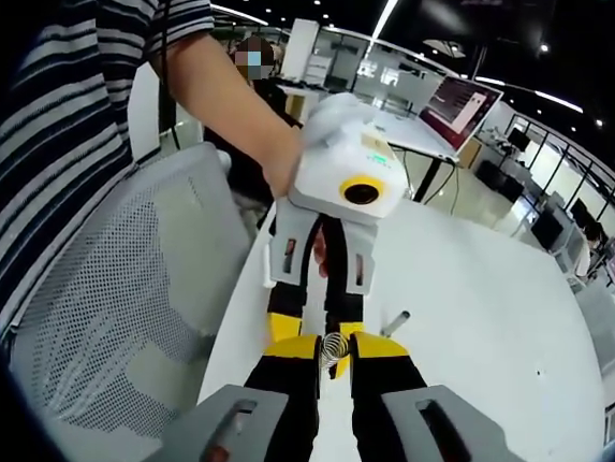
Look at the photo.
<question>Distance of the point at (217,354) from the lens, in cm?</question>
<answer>around 21.5 cm</answer>
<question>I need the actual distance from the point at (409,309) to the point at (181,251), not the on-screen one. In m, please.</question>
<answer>around 0.321 m</answer>
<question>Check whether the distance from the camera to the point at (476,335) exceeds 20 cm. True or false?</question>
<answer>true</answer>
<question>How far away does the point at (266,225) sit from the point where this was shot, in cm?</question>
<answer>around 39.2 cm</answer>
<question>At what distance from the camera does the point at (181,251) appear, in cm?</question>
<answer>around 22.5 cm</answer>
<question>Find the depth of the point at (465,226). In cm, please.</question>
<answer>around 54.6 cm</answer>
